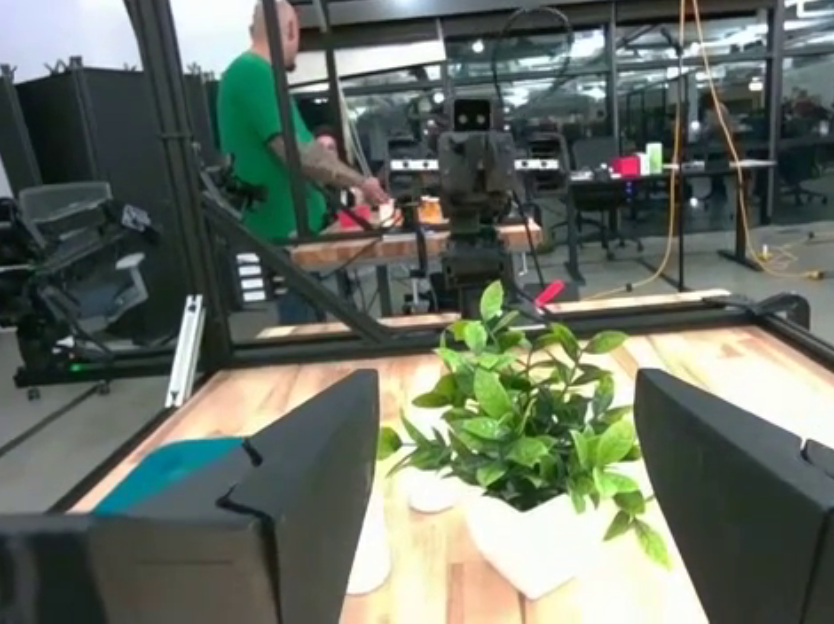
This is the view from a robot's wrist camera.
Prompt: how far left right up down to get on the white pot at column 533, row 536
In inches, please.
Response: 1.0 to the right, 6.9 down

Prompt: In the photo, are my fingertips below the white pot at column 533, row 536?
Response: no

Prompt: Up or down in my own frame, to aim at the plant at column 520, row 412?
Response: down

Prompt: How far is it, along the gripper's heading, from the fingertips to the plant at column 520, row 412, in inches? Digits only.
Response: 7.0

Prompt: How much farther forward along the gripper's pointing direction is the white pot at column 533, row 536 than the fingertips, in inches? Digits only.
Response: 6.2

